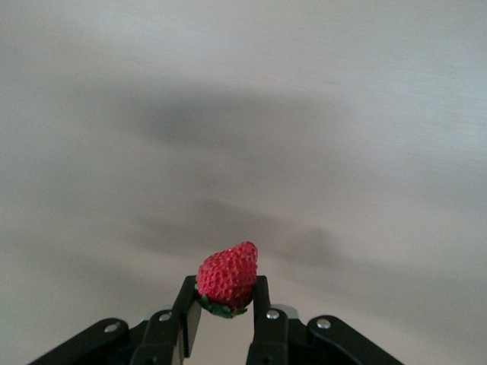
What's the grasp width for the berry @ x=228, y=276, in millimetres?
roughly 28 millimetres
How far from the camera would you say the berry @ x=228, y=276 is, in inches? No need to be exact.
roughly 5 inches
